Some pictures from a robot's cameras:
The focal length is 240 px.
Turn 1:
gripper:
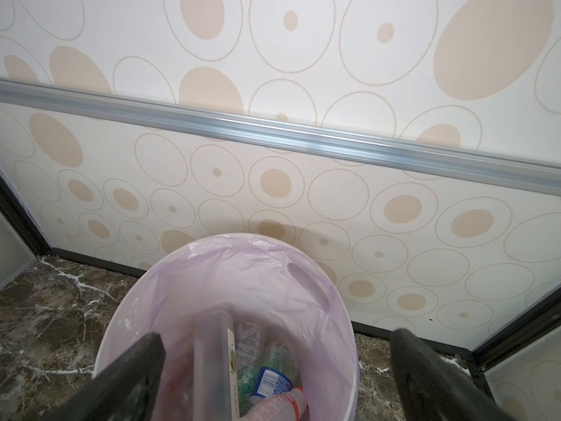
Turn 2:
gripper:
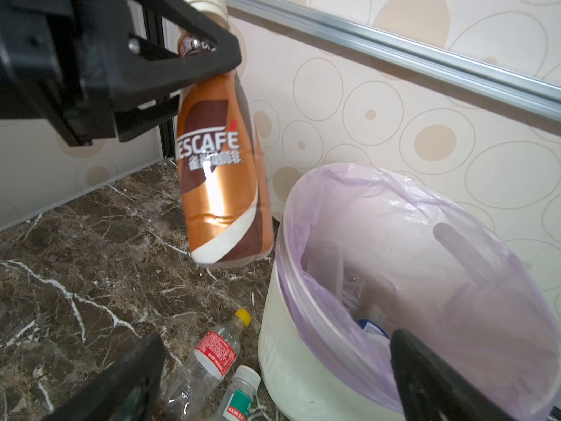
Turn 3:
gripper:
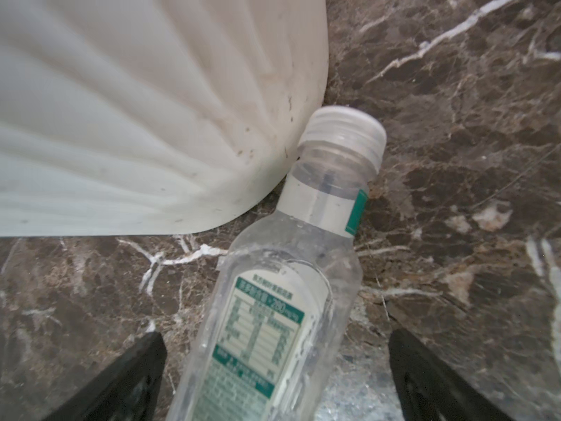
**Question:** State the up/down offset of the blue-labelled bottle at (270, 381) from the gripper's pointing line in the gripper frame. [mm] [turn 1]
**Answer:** down by 305 mm

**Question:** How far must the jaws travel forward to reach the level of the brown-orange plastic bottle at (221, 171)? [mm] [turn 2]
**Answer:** 69 mm

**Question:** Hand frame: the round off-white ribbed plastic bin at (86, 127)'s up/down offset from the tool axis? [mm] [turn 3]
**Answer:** up by 79 mm

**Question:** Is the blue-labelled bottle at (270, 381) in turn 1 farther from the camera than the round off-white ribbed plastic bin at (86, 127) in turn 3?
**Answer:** yep

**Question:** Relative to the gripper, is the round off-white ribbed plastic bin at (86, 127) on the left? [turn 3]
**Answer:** yep

